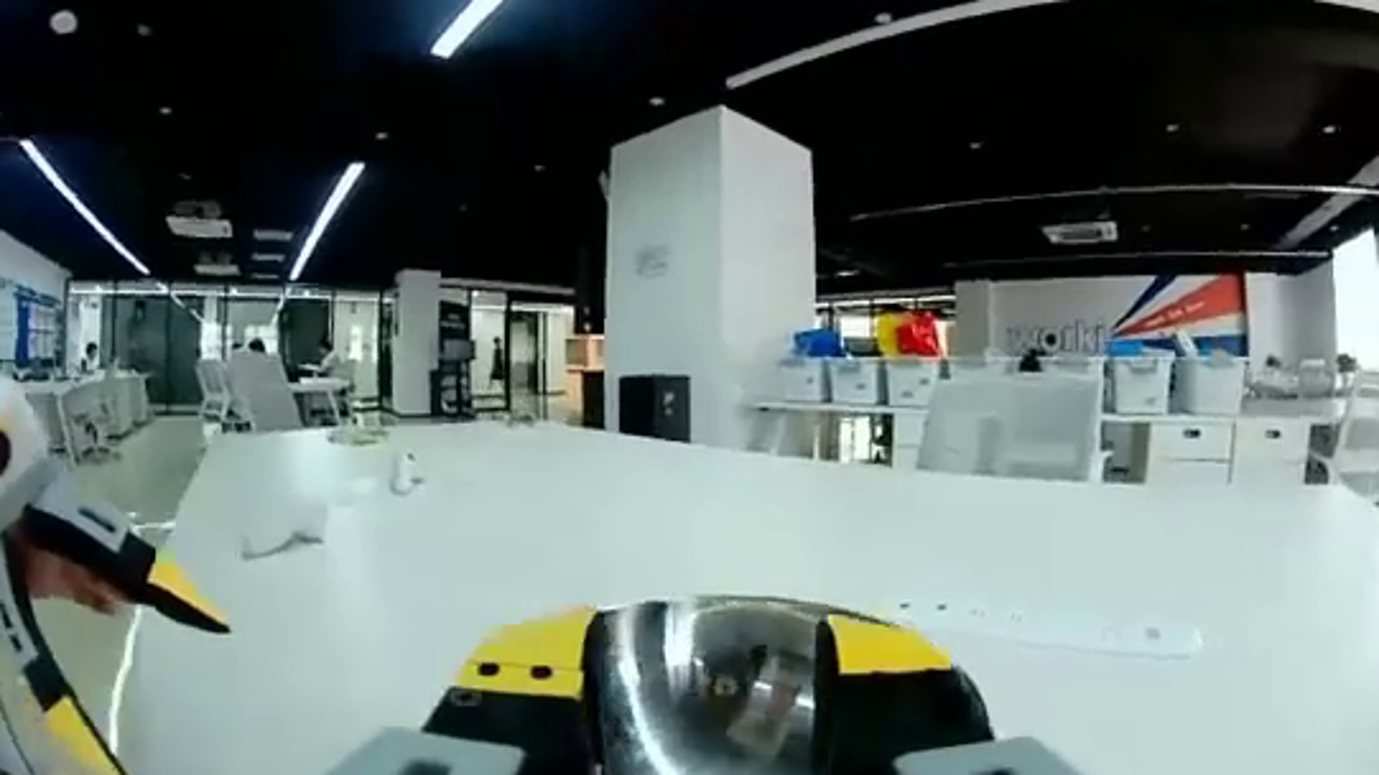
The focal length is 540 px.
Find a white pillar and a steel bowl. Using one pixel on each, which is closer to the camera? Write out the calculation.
White pillar: pixel (712, 217), depth ≈ 307.9 cm
Steel bowl: pixel (704, 679), depth ≈ 23.0 cm
Depths: 23.0 < 307.9
Closer to the camera: steel bowl
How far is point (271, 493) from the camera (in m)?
0.651
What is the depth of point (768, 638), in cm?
24.0
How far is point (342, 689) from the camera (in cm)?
24.7
